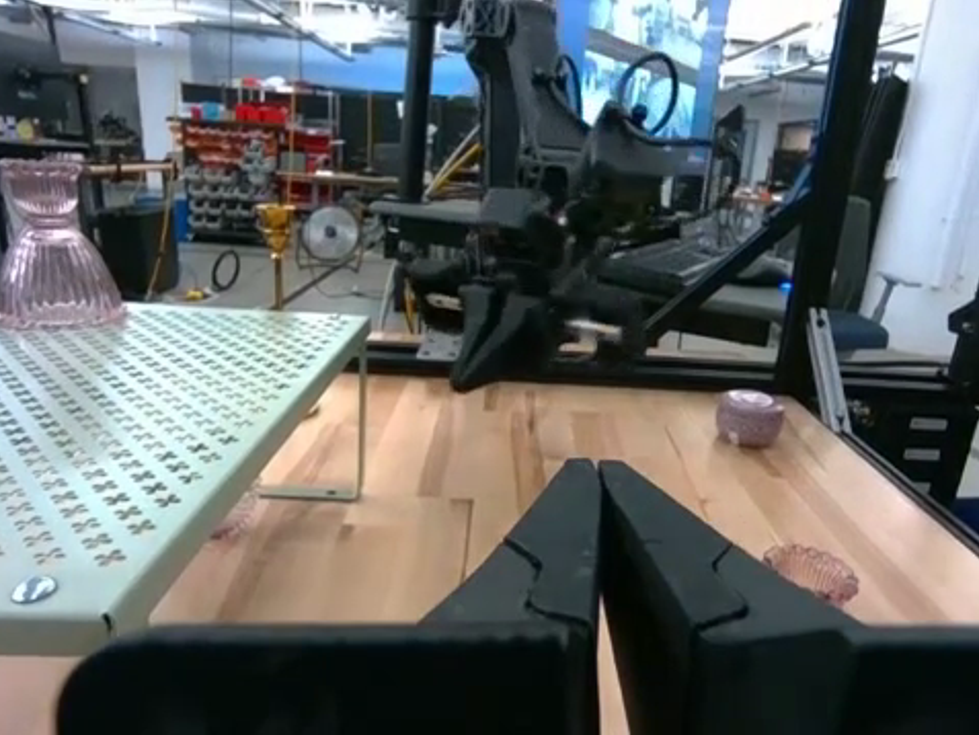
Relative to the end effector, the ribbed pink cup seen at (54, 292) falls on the left.
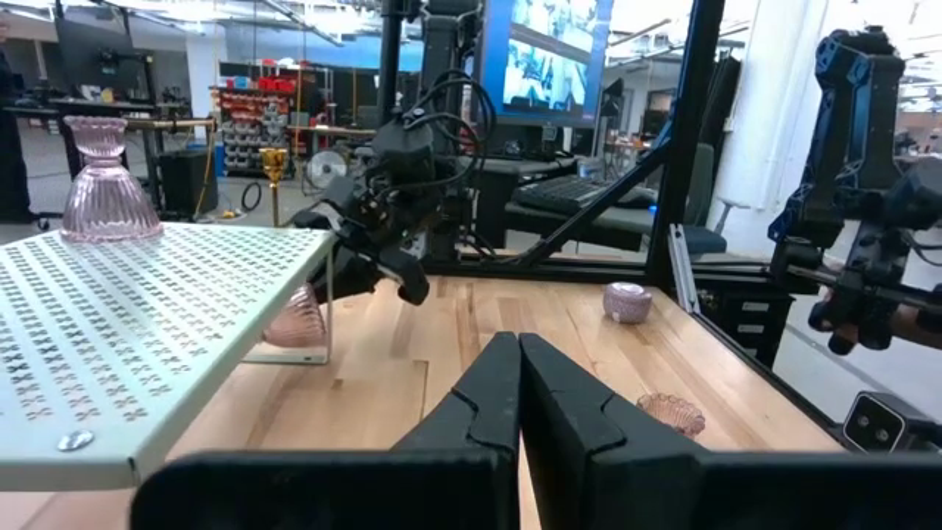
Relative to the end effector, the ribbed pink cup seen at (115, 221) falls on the left.
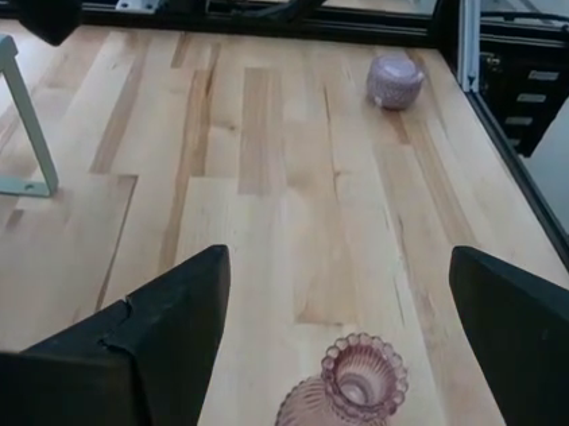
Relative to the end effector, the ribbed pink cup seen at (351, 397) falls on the right.
